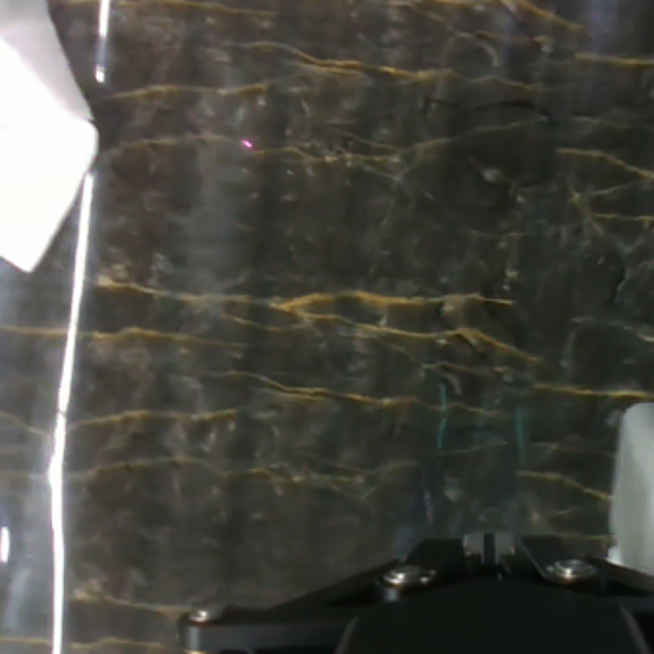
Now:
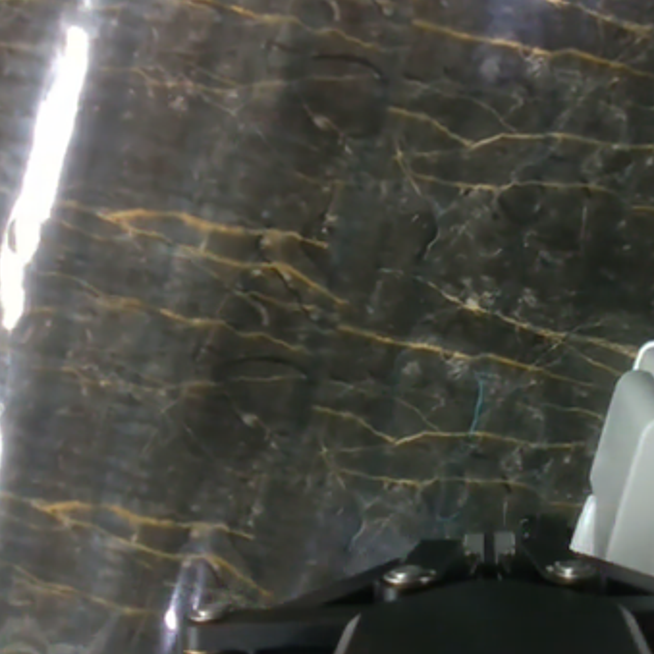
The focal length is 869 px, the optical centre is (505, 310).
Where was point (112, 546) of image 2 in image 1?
hidden
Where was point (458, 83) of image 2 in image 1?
[630, 113]
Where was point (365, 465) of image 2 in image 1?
[580, 526]
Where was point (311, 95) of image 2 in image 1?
[477, 149]
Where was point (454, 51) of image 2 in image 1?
[622, 79]
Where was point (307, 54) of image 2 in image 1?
[468, 107]
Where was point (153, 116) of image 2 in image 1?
[315, 195]
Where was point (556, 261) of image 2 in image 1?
out of view
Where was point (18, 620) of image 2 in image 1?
out of view
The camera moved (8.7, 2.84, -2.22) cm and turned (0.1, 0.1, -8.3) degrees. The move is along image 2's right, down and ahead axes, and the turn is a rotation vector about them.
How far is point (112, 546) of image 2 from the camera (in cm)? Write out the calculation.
Same point in image 1: hidden, so can't triangulate
Depth ≈ 42.9 cm
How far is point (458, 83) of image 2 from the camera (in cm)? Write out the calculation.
Same point in image 1: (630, 113)
Lens distortion: small
Corrected for the turn = (630, 113) rotated by (-0.1, -0.1, 8.3) degrees = (655, 135)
Parallax in x = 655 − 458 = 197 px
Pixels from centre = 655 − 505 = 150 px
Depth = (focal length × move right − pixels from centre × move ahead) ÷ parallax = (869 × 8.7 − 150 × (-2.22)) ÷ 197 = (7560.3 − (-333)) ÷ 197 = 7893.3 ÷ 197 = 40.1 cm
